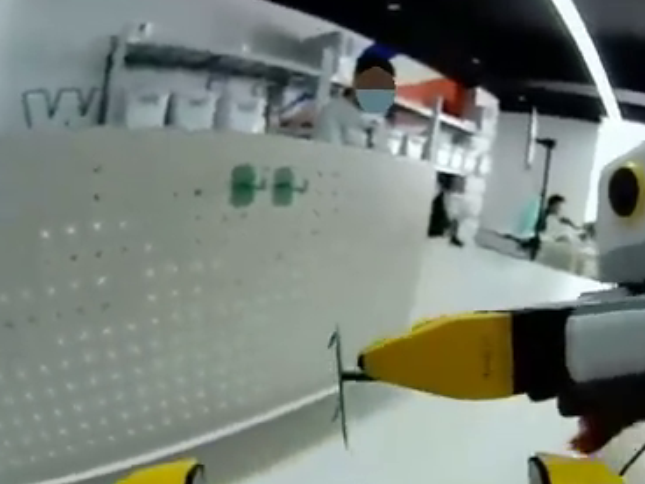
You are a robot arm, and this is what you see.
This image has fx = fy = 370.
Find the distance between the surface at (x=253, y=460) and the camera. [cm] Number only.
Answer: 39.0
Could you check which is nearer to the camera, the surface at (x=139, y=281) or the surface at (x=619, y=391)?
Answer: surface at (x=619, y=391)
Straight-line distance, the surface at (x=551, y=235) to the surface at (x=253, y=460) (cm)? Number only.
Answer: 359.7
